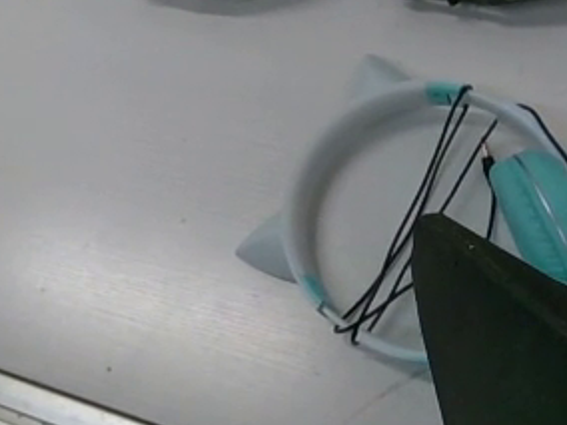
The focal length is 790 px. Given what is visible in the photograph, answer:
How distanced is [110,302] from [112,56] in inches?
7.81

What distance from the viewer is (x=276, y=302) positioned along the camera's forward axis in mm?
532

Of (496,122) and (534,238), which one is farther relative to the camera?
(496,122)

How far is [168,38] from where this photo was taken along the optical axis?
24.03 inches

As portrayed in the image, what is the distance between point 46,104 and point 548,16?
0.384m

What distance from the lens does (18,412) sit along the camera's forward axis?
1.776 feet

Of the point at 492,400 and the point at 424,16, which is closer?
the point at 492,400

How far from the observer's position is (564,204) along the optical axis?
1.466 feet

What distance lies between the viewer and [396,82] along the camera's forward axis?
0.556m

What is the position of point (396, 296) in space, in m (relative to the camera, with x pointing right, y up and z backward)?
(0.071, -0.052, -0.516)

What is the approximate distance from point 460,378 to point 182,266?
0.435 meters

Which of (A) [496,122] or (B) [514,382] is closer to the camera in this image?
(B) [514,382]

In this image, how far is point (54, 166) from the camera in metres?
0.593

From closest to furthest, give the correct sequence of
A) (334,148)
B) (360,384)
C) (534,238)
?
(534,238) < (360,384) < (334,148)

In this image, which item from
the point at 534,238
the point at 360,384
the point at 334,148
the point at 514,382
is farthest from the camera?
the point at 334,148

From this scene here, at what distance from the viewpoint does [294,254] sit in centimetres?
51.0

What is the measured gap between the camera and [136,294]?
1.806 feet

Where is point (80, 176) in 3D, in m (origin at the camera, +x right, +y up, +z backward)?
(-0.154, 0.027, -0.586)

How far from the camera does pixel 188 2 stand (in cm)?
61.8

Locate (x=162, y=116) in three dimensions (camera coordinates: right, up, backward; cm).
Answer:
(-9.2, 7.3, -59.0)

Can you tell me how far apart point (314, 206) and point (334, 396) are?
0.124 m

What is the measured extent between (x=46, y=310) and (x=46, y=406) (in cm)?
6.6

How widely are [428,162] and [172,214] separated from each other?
0.598 ft
